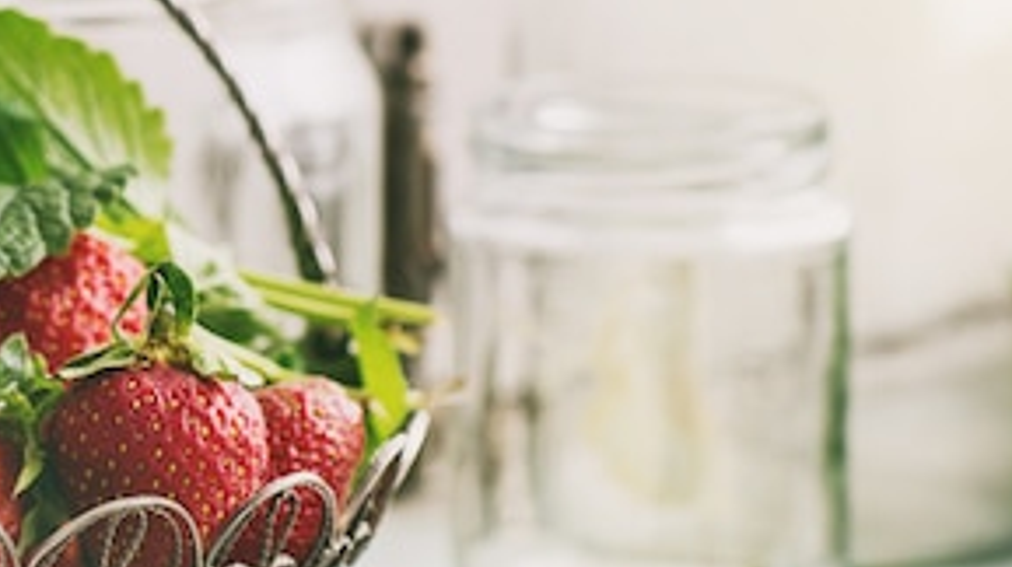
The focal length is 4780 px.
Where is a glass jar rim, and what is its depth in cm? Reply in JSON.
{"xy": [656, 131], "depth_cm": 86.8}
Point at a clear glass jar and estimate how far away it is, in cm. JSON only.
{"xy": [908, 89], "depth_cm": 92.1}
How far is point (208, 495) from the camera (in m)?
0.696
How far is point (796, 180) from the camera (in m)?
0.851
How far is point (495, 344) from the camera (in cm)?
86.1
